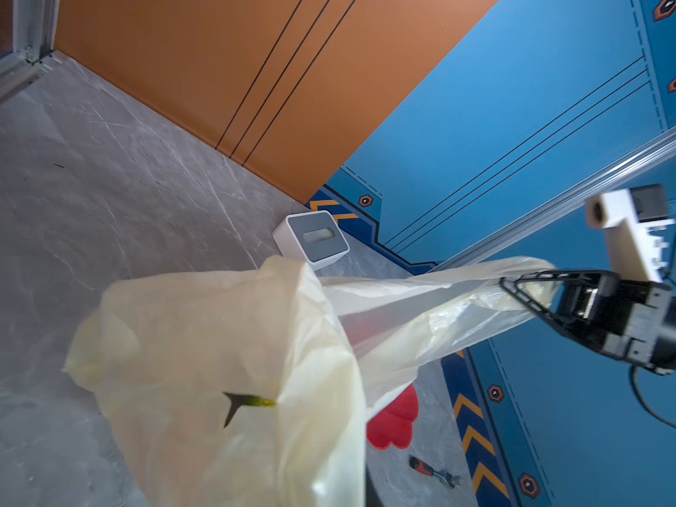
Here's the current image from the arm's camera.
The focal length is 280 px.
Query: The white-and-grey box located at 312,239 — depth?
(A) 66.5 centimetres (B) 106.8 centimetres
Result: A
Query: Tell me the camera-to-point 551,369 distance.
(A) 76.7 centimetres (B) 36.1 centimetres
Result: A
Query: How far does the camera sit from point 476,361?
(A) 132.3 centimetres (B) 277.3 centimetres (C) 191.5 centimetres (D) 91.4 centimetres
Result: D
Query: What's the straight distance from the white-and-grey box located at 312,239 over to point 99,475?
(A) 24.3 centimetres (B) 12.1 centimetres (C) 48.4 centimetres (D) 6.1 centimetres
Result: C
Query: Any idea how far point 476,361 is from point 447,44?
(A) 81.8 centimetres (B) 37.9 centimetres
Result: A
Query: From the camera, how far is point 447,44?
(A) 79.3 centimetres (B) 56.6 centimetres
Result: B
